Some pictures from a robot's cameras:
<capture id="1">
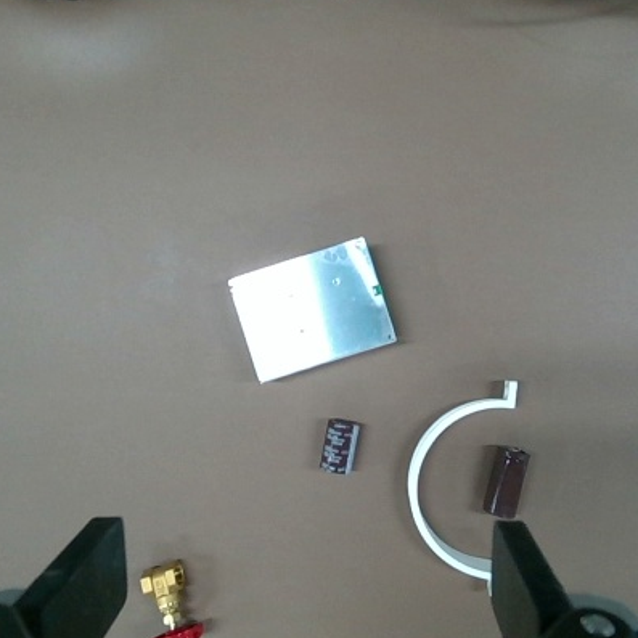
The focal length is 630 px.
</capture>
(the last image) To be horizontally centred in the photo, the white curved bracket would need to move left.
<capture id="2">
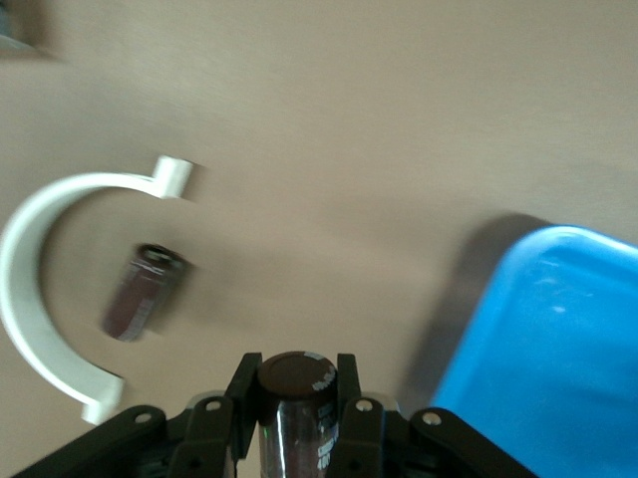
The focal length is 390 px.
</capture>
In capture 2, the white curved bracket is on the left.
